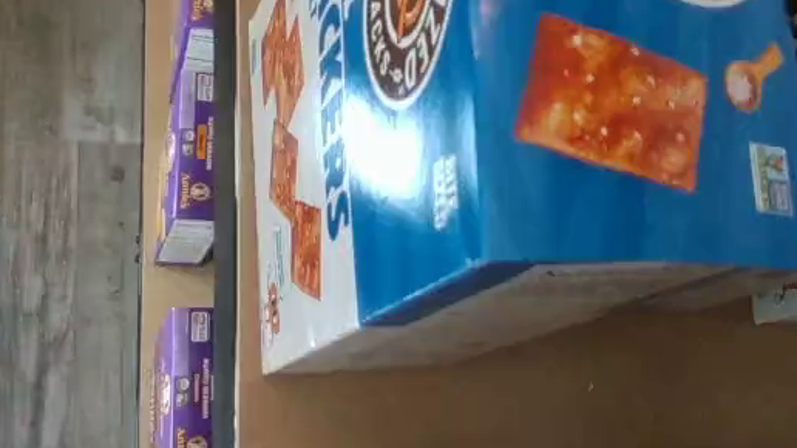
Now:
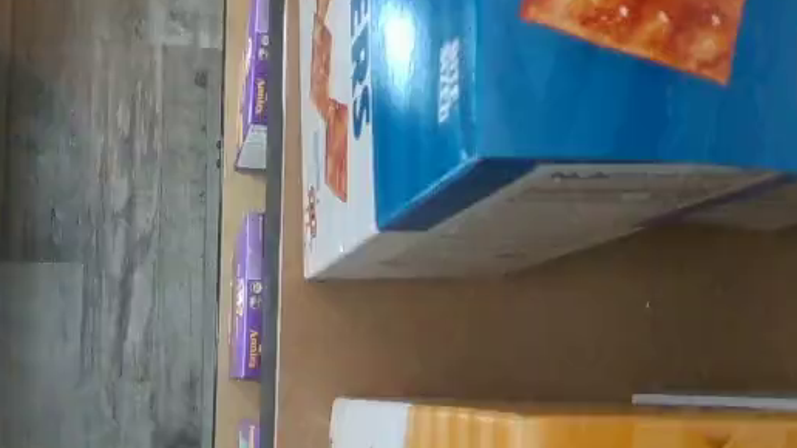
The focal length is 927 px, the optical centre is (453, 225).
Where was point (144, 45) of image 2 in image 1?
[58, 142]
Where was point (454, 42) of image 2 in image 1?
[450, 158]
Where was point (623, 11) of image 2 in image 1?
[603, 131]
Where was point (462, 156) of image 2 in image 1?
[465, 260]
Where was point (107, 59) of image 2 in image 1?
[20, 156]
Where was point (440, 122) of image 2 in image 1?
[437, 229]
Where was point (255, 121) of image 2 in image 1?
[180, 215]
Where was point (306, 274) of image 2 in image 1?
[265, 369]
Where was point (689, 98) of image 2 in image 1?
[663, 204]
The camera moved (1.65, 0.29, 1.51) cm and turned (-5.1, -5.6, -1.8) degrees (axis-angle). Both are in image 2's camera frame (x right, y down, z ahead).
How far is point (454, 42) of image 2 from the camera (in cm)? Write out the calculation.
Same point in image 1: (450, 158)
Lens distortion: small
With the camera's turn undone = (450, 158) rotated by (5.1, 5.6, 1.8) degrees = (545, 75)
Disparity in x = 545 - 454 = 91 px
Pixels from centre = 545 - 453 = 92 px
Depth = (focal length · move right - pixels from centre · move ahead) / disparity = (927 · 1.65 - 92 · 1.51) / 91 = (1529.55 - 138.92) / 91 = 1390.63 / 91 = 15.3 cm
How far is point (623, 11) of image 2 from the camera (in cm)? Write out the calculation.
Same point in image 1: (603, 131)
Lens distortion: small
With the camera's turn undone = (603, 131) rotated by (5.1, 5.6, 1.8) degrees = (705, 50)
Disparity in x = 705 - 623 = 82 px
Pixels from centre = 705 - 453 = 252 px
Depth = (focal length · move right - pixels from centre · move ahead) / disparity = (927 · 1.65 - 252 · 1.51) / 82 = (1529.55 - 380.52) / 82 = 1149.03 / 82 = 14.0 cm
